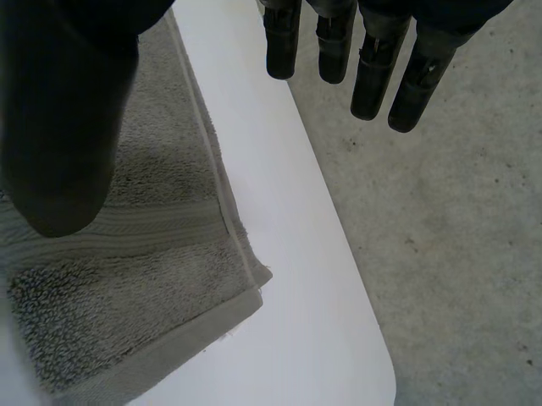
Question: Distance, the surface at [333, 203] to the surface at [392, 292]?
Answer: 19.6cm

Question: please estimate depth for the surface at [333, 203]
Answer: 64.5cm

Question: Which is more close to camera, the surface at [518, 262] or the surface at [392, 292]?
Answer: the surface at [518, 262]

Question: What's the range from the camera to the surface at [295, 304]?
Answer: 38.1cm

Question: Estimate the camera's range to the surface at [292, 238].
Answer: 43.5cm

Question: What depth would a depth sensor at the camera report for the surface at [324, 113]?
Answer: 64.0cm

Question: How far is the surface at [243, 59] away from the surface at [324, 113]?
Answer: 19.7cm

Question: From the viewpoint of this shot, is the surface at [243, 59] under 30cm away? Return a boolean.
Answer: false

